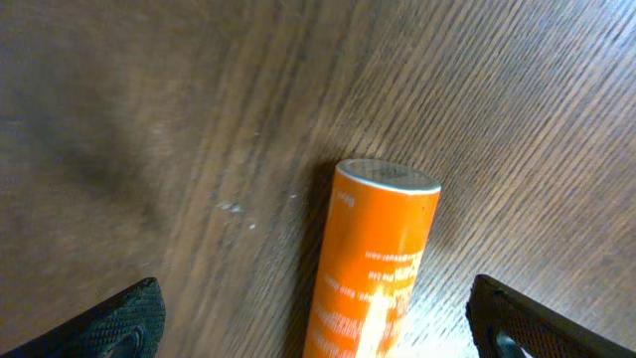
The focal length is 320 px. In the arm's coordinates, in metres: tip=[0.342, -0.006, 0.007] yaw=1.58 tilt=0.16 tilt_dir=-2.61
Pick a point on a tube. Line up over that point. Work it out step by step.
Tube: at (377, 263)
Where the gripper would land: (316, 293)
Gap right in the image ~ 0.015 m
Gap up in the image ~ 0.019 m
Image right, in the arm's axes = (cos(yaw), sin(yaw)) = (cos(1.58), sin(1.58)) = (-0.009, 1.000)
Image up, in the arm's axes = (-sin(yaw), cos(yaw)) = (-1.000, -0.009)
Move = gap right * image right + gap up * image up = 0.015 * (-0.009, 1.000) + 0.019 * (-1.000, -0.009) = (-0.019, 0.015) m
Target = tip + move = (0.342, -0.006) + (-0.019, 0.015) = (0.323, 0.009) m
Length of the move = sqrt((-0.019)**2 + 0.015**2) = 0.024 m
Lined up to begin with (within 0.02 m)? 0.024 >= 0.02, so no
